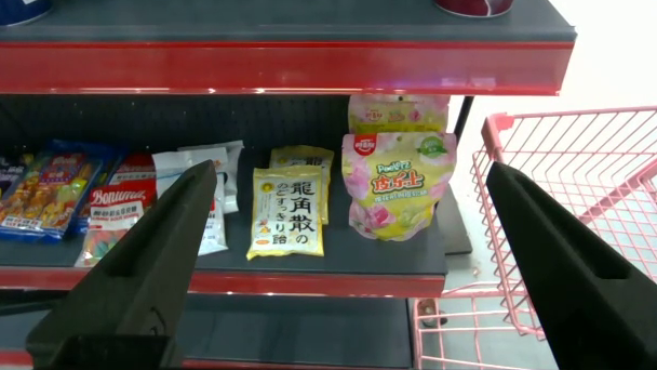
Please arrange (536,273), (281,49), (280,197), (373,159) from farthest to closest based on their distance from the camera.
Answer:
(280,197)
(373,159)
(281,49)
(536,273)

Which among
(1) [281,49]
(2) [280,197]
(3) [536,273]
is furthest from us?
(2) [280,197]

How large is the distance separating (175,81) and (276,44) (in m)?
0.085

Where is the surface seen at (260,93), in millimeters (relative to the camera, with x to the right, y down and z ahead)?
(-53, -71, 275)

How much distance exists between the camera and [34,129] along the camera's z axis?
74.2cm

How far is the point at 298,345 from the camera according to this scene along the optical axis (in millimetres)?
898

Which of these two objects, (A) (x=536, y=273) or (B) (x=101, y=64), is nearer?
(A) (x=536, y=273)

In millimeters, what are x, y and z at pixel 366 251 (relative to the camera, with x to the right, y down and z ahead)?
(65, 115, 614)

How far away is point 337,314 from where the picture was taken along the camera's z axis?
3.109 feet

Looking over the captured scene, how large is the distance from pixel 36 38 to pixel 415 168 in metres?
0.450

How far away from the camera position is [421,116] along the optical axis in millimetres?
582

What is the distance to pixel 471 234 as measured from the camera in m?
1.132

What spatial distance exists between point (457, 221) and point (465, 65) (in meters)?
0.964

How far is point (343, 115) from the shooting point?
2.295ft

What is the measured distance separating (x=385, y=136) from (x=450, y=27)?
0.269m

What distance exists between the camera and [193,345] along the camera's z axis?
89.3 centimetres

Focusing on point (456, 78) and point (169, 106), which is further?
point (169, 106)

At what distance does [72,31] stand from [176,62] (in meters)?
0.086

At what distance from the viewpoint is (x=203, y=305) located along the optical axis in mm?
957

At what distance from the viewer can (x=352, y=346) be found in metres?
0.898

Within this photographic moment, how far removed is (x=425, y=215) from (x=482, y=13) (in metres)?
0.386

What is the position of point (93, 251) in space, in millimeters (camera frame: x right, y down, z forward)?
(-411, 116, 610)
